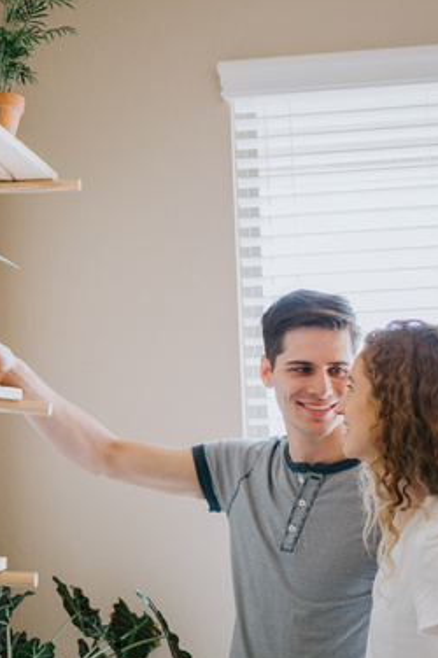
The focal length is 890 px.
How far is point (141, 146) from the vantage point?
228 centimetres

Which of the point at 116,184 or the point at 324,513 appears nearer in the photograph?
the point at 324,513

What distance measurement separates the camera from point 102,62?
2.30 metres

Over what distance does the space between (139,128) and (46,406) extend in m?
0.92

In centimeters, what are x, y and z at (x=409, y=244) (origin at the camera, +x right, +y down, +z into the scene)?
(46, -21, 221)

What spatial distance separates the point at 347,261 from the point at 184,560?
836mm

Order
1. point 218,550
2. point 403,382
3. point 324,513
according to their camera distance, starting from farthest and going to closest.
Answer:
1. point 218,550
2. point 324,513
3. point 403,382

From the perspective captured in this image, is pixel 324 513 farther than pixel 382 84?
No

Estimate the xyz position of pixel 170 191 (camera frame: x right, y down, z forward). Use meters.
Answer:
(-0.12, -0.34, 2.26)

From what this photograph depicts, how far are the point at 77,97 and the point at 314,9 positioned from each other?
0.63m

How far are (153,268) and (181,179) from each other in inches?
9.3

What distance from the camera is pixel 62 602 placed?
85.6 inches

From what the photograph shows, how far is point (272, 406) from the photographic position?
7.24 feet

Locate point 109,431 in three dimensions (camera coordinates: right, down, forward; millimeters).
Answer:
(-258, 242, 2087)

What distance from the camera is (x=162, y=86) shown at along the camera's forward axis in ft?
7.52

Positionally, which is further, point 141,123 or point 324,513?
point 141,123

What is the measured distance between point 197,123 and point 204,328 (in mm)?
519

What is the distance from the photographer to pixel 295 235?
2234 mm

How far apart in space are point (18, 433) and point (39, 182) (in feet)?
2.10

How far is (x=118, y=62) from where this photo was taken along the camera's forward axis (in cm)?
230

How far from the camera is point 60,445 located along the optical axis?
1.90 meters

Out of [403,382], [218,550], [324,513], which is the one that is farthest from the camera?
[218,550]

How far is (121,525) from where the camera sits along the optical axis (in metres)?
2.18
